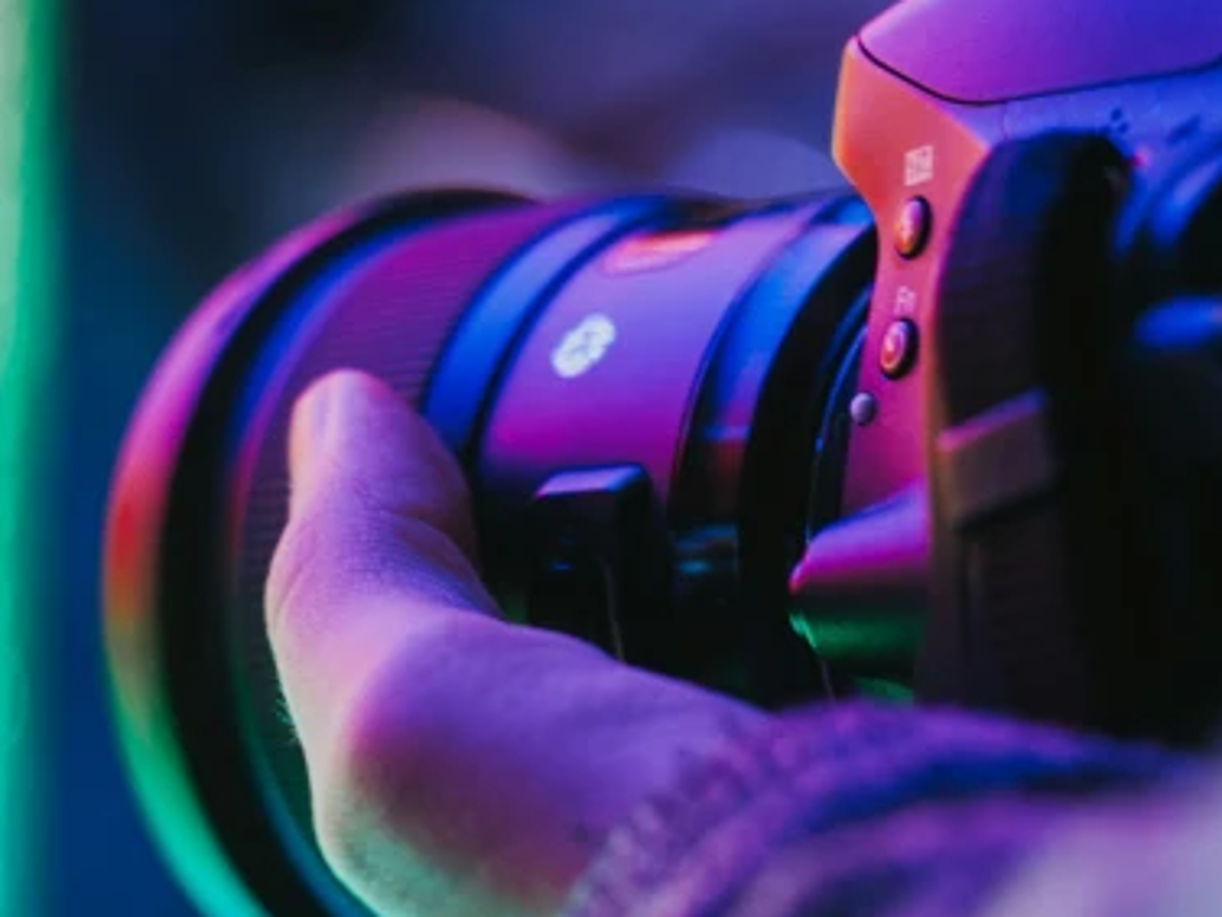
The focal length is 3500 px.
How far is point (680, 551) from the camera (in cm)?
33.4
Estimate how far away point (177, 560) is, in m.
0.39
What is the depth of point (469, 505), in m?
0.35
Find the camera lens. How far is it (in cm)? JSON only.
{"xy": [560, 453], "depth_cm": 34.7}
